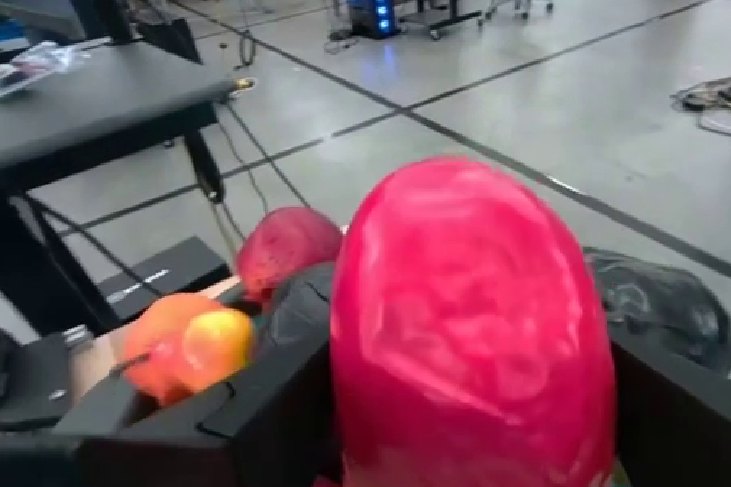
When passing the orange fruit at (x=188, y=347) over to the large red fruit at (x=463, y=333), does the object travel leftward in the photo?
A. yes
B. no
B
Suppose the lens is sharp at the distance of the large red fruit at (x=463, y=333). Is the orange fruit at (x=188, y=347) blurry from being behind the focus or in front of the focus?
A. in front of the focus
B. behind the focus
B
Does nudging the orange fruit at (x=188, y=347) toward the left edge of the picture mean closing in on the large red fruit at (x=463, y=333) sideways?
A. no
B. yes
A
